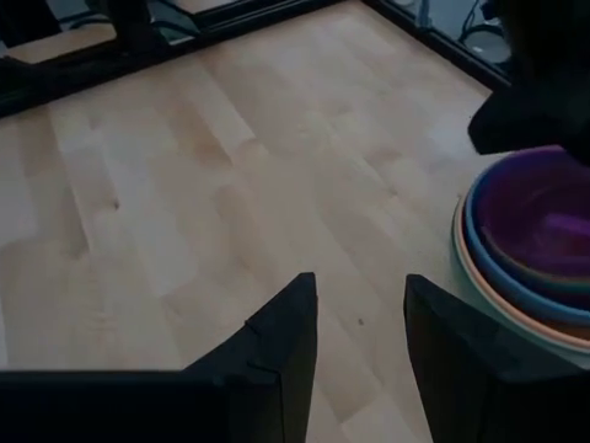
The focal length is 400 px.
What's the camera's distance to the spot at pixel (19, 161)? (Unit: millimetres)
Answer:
518 millimeters
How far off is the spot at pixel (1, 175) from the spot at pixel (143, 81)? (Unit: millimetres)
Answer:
223 millimeters
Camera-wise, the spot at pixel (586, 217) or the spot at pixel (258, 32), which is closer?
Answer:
The spot at pixel (586, 217)
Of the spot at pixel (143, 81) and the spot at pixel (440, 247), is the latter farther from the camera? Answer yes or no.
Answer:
No
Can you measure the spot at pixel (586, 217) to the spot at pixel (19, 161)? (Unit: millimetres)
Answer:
627 millimeters
